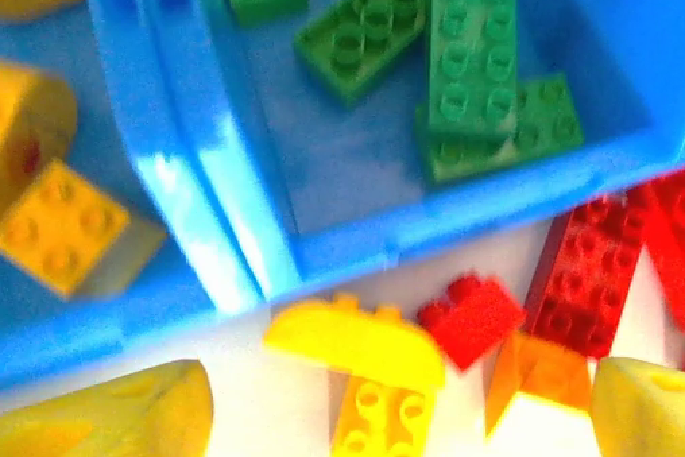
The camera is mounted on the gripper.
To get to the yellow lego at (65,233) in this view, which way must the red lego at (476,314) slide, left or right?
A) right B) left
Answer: B) left
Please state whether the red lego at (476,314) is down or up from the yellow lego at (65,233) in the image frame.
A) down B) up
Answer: A) down
